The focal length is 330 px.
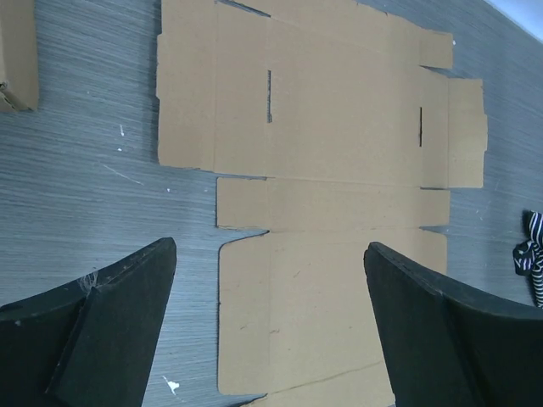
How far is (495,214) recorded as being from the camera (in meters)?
0.59

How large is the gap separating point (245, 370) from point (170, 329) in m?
0.10

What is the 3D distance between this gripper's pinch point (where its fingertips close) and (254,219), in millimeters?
211

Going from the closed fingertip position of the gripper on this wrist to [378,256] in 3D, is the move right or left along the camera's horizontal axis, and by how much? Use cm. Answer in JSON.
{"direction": "right", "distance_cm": 4.4}

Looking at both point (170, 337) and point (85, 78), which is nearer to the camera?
point (85, 78)

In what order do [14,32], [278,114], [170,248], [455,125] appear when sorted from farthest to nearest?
[455,125]
[278,114]
[14,32]
[170,248]

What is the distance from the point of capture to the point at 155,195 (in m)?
0.31

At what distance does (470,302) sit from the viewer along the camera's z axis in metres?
0.08

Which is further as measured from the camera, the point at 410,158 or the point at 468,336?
the point at 410,158

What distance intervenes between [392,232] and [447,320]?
0.40 metres

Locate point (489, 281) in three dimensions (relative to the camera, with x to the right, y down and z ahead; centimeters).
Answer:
(38.4, 13.6, 57.9)

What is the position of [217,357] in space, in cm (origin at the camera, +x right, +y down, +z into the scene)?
(-5.6, 15.6, 33.9)

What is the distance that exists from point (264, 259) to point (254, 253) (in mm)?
14

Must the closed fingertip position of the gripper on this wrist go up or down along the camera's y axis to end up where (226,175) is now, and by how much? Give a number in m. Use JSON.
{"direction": "up", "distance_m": 0.048}

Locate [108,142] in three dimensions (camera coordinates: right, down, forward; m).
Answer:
(-0.145, -0.055, 0.292)

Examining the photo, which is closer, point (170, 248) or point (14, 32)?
point (170, 248)

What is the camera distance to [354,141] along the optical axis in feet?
1.41

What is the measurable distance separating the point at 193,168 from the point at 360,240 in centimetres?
23.3

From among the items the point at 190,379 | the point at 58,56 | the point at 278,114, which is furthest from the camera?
the point at 278,114

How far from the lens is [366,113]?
0.44 m

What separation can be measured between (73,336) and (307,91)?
0.37 meters

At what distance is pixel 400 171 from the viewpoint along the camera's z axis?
0.47 meters

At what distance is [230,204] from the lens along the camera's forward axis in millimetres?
346

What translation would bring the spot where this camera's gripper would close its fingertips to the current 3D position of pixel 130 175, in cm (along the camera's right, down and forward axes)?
(-12.7, -4.3, 15.1)

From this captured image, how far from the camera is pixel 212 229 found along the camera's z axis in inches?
13.29

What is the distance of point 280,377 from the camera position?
374mm

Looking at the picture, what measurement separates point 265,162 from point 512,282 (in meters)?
0.56
